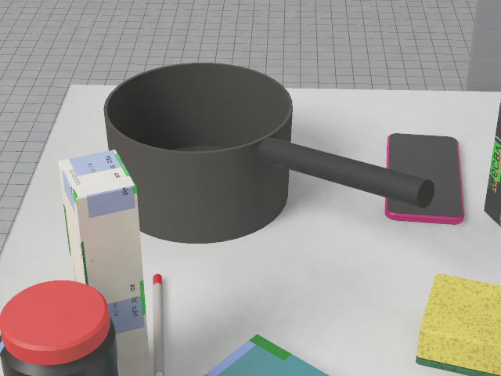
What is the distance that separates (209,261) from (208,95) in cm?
19.8

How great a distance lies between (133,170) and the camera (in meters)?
0.869

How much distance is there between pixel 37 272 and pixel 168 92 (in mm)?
232

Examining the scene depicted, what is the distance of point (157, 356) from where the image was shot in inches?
29.84

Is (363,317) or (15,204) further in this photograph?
(15,204)

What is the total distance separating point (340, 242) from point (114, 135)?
22.0cm

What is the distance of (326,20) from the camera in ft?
11.607

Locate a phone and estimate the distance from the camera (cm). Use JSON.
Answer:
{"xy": [434, 166], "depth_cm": 98.1}

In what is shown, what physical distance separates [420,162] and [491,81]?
84.64 inches

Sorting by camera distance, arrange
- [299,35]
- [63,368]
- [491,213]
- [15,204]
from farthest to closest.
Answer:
[299,35] → [15,204] → [491,213] → [63,368]

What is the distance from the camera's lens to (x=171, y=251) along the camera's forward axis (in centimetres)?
88.0

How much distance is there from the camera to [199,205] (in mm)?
866

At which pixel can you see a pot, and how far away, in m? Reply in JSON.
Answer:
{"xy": [228, 176], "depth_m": 0.855}

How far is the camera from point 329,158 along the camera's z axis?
2.636 ft

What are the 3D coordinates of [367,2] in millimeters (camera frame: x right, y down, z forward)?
(427, -675, 3671)

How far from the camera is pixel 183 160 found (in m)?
0.840

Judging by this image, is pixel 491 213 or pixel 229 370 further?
pixel 491 213

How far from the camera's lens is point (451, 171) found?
38.36 inches

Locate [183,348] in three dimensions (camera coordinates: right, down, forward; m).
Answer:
(-0.052, 0.124, 0.777)
